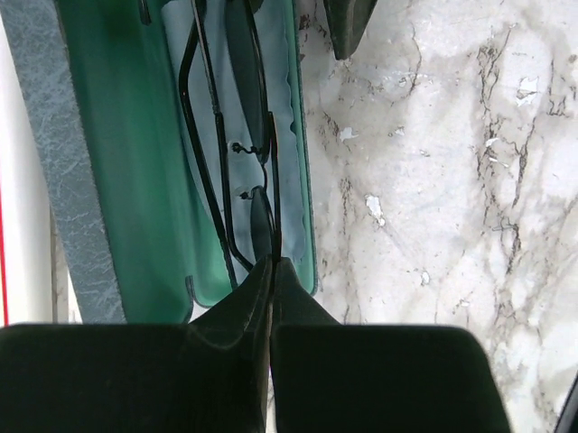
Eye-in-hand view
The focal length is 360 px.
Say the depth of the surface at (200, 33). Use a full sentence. The camera sees the surface at (200, 33) at a depth of 5.7 inches.
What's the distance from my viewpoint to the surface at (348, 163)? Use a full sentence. The depth of the surface at (348, 163) is 7.4 inches.
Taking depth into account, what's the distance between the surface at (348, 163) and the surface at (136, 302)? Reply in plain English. Straight-line distance, the surface at (348, 163) to the surface at (136, 302): 4.8 inches.
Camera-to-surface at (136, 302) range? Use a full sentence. The surface at (136, 302) is at a depth of 5.1 inches.
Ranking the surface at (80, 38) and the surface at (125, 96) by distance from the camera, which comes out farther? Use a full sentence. Looking at the surface at (80, 38) and the surface at (125, 96), the one further back is the surface at (125, 96).
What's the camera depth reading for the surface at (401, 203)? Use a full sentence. The surface at (401, 203) is at a depth of 7.6 inches.
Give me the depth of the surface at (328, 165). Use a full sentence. The distance between the camera and the surface at (328, 165) comes out to 7.4 inches.
